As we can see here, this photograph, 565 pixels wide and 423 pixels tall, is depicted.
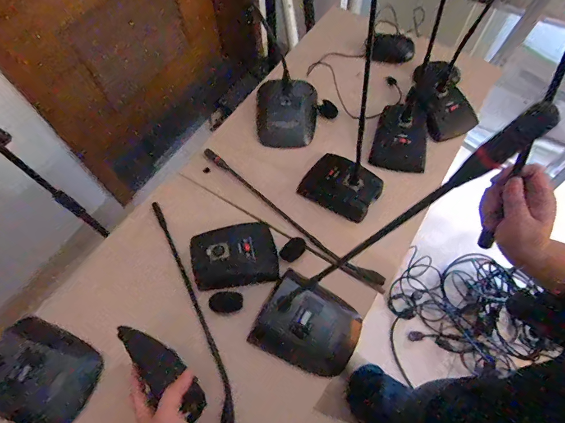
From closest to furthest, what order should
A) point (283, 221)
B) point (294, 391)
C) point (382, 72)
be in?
point (294, 391)
point (283, 221)
point (382, 72)

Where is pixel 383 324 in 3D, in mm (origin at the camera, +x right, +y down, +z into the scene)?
(361, 404, 1213)

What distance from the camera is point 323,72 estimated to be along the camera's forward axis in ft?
2.315

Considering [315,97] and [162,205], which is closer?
[162,205]

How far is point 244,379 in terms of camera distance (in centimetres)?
49.3

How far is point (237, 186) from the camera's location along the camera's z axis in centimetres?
65.8

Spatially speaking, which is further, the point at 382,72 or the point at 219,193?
the point at 382,72

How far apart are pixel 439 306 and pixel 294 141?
34.72 inches

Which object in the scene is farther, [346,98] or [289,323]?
[346,98]

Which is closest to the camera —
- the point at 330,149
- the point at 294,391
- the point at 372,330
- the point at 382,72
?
the point at 294,391

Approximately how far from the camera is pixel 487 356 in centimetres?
112.0

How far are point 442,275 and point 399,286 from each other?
161 millimetres

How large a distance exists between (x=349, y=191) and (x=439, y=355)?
85.1 cm

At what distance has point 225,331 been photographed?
52.6 cm

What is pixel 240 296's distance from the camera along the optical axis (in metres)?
0.542

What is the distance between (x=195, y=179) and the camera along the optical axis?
2.200ft

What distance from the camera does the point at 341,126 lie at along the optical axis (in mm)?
710

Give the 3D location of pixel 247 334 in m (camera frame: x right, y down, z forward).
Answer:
(-0.052, 0.185, 0.520)

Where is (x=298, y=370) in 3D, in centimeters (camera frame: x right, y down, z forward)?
(2.3, 23.3, 49.9)

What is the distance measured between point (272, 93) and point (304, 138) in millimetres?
107

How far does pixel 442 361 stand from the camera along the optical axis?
113.2 centimetres

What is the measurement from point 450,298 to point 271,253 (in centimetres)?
92.7

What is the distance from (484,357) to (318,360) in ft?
3.024
